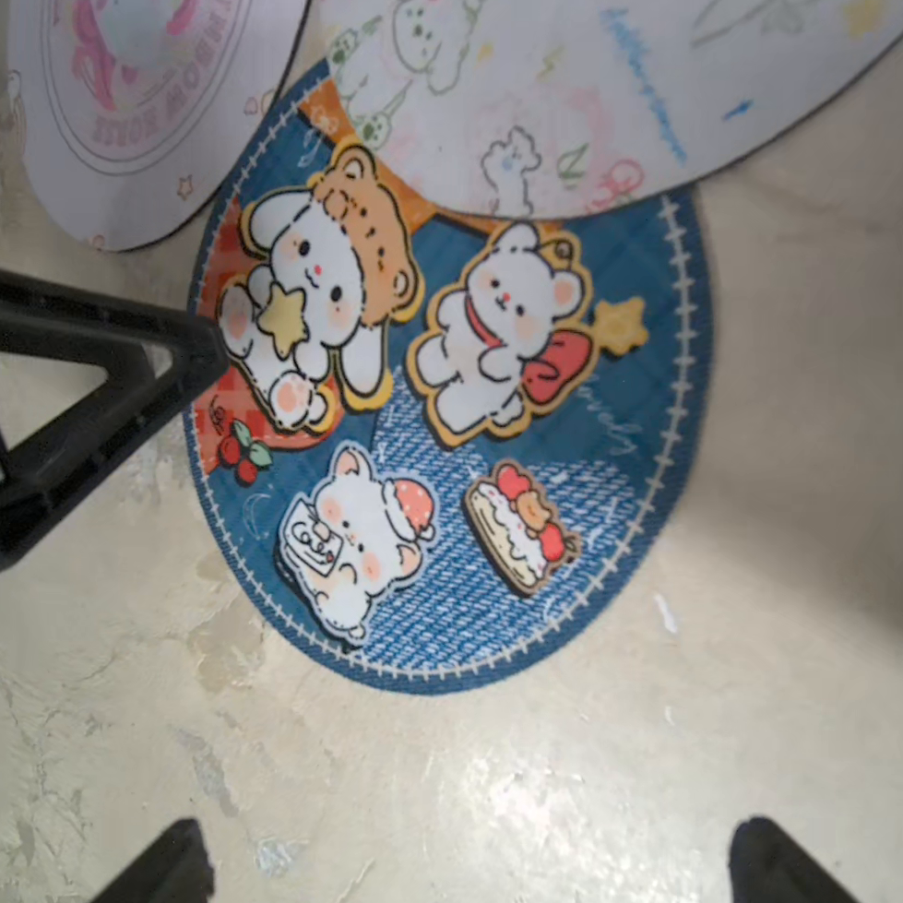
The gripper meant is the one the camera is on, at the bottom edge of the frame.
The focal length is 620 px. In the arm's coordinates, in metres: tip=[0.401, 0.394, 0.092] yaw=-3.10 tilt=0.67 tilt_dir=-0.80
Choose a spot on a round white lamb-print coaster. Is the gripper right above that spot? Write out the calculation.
Round white lamb-print coaster: pixel (146, 48)
Spot straight below the gripper: (608, 726)
Error right in the image ≈ -0.174 m
Error up in the image ≈ 0.216 m
Image right, in the arm's axes = (cos(yaw), sin(yaw)) = (cos(-3.10), sin(-3.10)) = (-0.999, -0.042)
Image up, in the arm's axes = (-sin(yaw), cos(yaw)) = (0.042, -0.999)
Move = error right × image right + error up × image up = -0.174 × (-0.999, -0.042) + 0.216 × (0.042, -0.999) = (0.183, -0.208) m
Goal = tip + move = (0.401, 0.394) + (0.183, -0.208) = (0.584, 0.186) m
Distance to move = √(0.183² + (-0.208)²) = 0.277 m
Lined up (within 0.02 m)? 0.277 ≥ 0.02, so no
